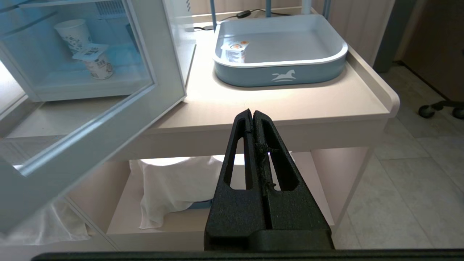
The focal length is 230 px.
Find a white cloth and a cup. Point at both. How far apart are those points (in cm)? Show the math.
White cloth: pixel (55, 226), depth: about 83.2 cm
Cup: pixel (73, 29), depth: about 58.1 cm
Offset across the image: about 63.9 cm
Depth offset = 83.2 - 58.1 = 25.1 cm
Distance = sqrt(offset across the image^2 + depth offset^2) = sqrt(63.9^2 + 25.1^2) = 68.7 cm
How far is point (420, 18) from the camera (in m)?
1.960
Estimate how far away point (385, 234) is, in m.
1.144
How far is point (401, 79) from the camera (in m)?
1.960
